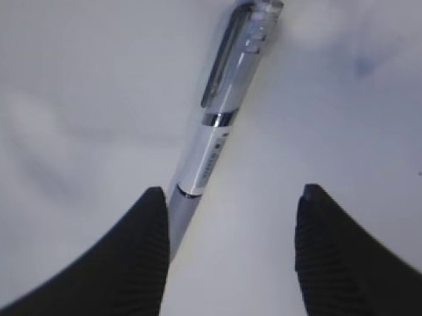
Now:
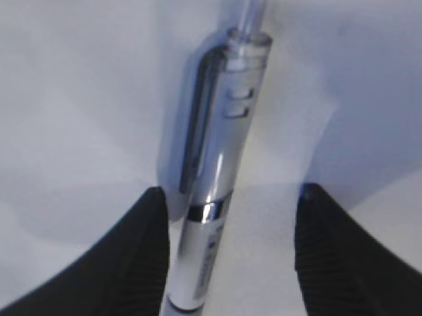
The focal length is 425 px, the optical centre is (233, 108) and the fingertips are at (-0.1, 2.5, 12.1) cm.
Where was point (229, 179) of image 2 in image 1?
[238, 98]
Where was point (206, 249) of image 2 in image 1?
[213, 148]
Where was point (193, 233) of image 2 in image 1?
[205, 134]
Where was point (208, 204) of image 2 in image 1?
[220, 114]
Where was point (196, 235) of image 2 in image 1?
[207, 136]
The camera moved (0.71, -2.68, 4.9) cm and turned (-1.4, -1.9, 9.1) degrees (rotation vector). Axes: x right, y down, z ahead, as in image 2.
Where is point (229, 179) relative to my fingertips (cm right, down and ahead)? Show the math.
Same point in image 1: (238, 98)
Lens distortion: small
With the camera's turn undone = (238, 98) rotated by (1.4, 1.9, -9.1) degrees = (250, 86)
Disparity in y = 86 - 179 = -93 px
Pixels from centre = 86 - 108 = -22 px
Depth = (focal length × move down - pixels from centre × move ahead) / disparity = (425 × (-2.68) - (-22) × 4.9) / (-93) = (-1139 - (-107.8)) / (-93) = -1031.2 / (-93) = 11.1 cm
Right of the camera = (x - centre x) × depth / focal length = (229 - 233) × 11.1 / 425 = -0.1 cm
Down from the camera = (y - centre y) × depth / focal length = (179 - 108) × 11.1 / 425 = 1.9 cm
Offset = (right, down, depth) - fingertips = (-0.1, 1.9, 11.1) - (-0.1, 2.5, 12.1) = (0.0, -0.6, -1.0) cm
Between the fingers? maybe
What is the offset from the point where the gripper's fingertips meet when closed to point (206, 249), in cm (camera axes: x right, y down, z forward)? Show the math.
Same point in image 1: (213, 148)
Lens distortion: small
With the camera's turn undone = (213, 148) rotated by (1.4, 1.9, -9.1) degrees = (233, 139)
Disparity in y = 139 - 249 = -110 px
Pixels from centre = 139 - 108 = 31 px
Depth = (focal length × move down - pixels from centre × move ahead) / disparity = (425 × (-2.68) - 31 × 4.9) / (-110) = (-1139 - 151.9) / (-110) = -1290.9 / (-110) = 11.7 cm
Right of the camera = (x - centre x) × depth / focal length = (206 - 233) × 11.7 / 425 = -0.7 cm
Down from the camera = (y - centre y) × depth / focal length = (249 - 108) × 11.7 / 425 = 3.9 cm
Offset = (right, down, depth) - fingertips = (-0.7, 3.9, 11.7) - (-0.1, 2.5, 12.1) = (-0.6, 1.4, -0.4) cm
Between the fingers? maybe
